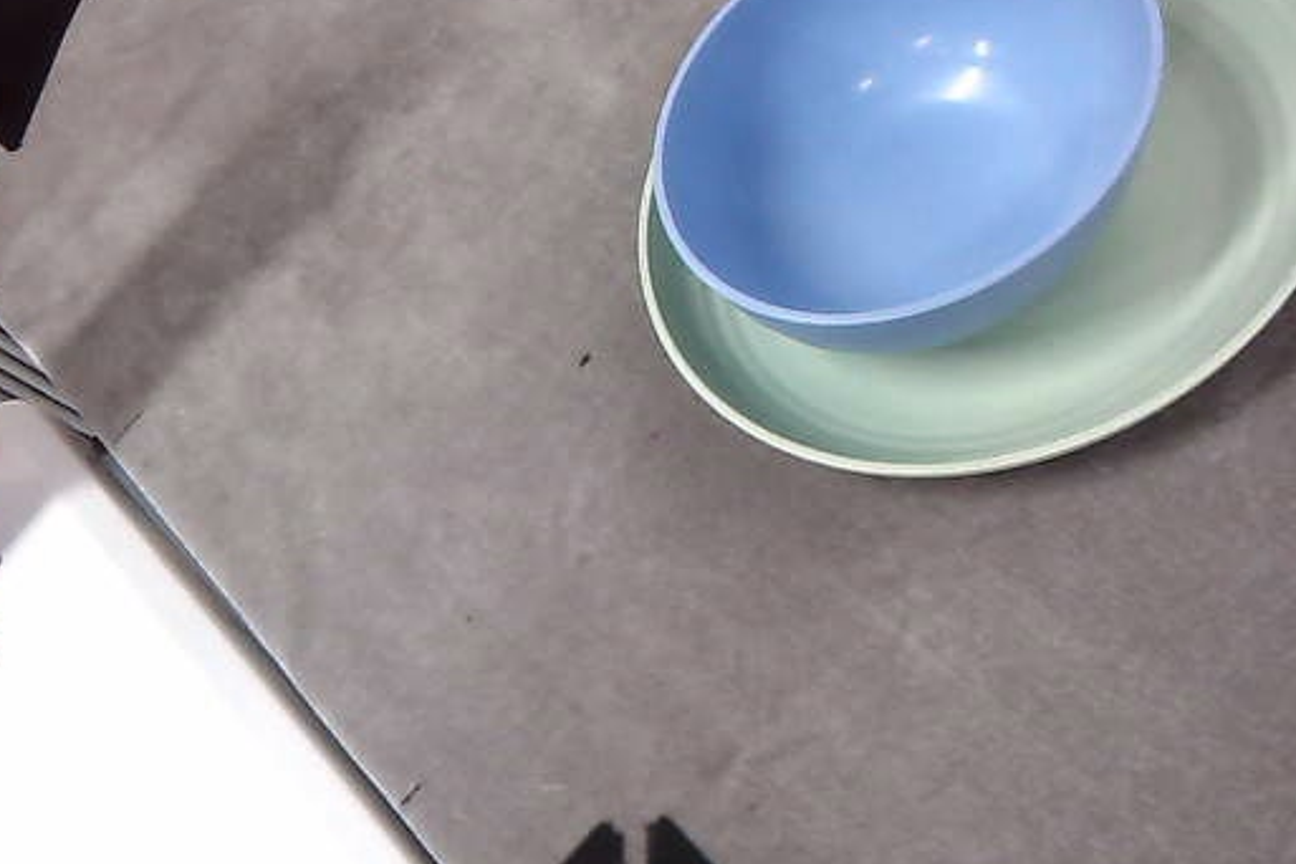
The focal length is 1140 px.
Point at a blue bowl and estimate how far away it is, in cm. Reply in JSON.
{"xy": [893, 160], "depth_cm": 36.4}
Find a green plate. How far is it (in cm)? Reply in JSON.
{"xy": [1234, 195], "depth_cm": 31.2}
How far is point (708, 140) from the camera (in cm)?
35.2
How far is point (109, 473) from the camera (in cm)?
47.9
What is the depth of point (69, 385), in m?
0.50
